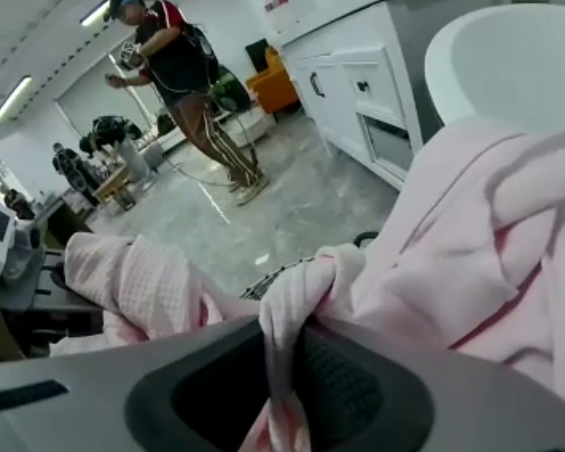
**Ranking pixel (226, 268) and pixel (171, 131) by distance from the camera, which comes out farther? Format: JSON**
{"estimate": "pixel (171, 131)"}

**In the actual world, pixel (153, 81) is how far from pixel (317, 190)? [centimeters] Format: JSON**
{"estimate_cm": 124}

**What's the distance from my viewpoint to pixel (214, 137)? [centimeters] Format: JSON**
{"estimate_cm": 143}

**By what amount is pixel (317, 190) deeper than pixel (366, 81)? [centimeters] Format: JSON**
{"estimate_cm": 73}

